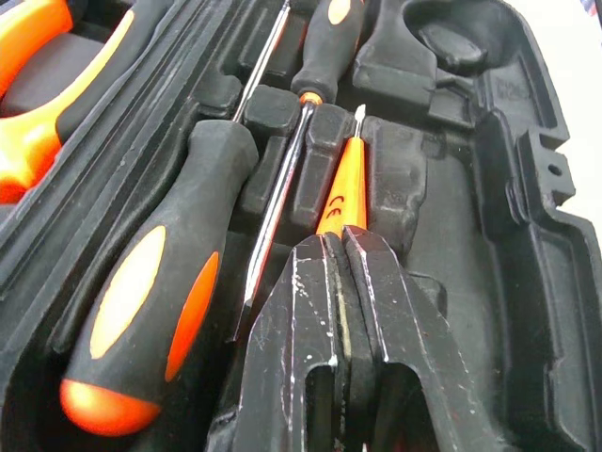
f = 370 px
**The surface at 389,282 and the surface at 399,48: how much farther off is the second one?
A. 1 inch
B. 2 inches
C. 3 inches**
C

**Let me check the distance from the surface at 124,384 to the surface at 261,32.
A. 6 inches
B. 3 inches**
A

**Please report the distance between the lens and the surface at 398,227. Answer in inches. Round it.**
4 inches

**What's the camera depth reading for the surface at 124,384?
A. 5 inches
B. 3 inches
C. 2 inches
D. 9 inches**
B

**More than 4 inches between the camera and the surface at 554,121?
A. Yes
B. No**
A

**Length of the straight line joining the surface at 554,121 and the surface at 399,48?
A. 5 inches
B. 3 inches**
B

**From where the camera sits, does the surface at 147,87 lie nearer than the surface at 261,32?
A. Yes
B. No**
A

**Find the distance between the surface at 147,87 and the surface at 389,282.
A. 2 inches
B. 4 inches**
B

